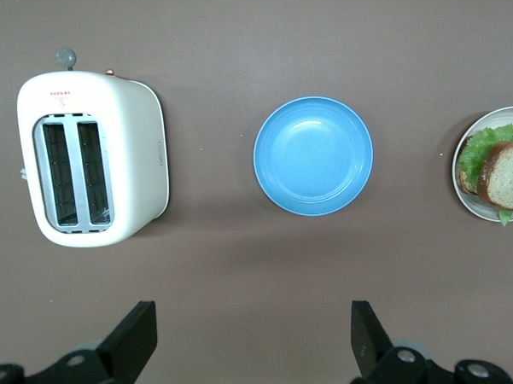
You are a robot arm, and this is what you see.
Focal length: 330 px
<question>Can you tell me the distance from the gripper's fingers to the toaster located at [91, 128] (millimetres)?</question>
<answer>368 mm</answer>
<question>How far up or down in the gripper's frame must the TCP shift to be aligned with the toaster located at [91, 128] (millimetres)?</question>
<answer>up by 109 mm</answer>
